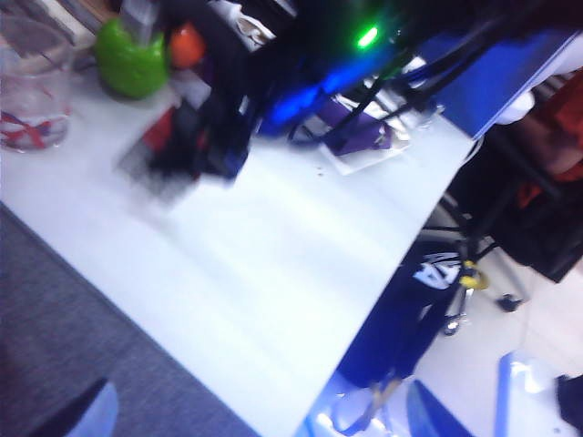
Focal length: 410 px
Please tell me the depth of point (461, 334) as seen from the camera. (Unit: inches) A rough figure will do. 60 in
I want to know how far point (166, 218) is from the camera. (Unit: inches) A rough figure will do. 16 in
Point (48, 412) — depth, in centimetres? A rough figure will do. 26 cm
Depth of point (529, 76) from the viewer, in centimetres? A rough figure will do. 67 cm
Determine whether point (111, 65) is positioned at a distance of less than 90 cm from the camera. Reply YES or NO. YES
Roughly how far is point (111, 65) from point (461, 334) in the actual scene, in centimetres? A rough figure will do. 146 cm
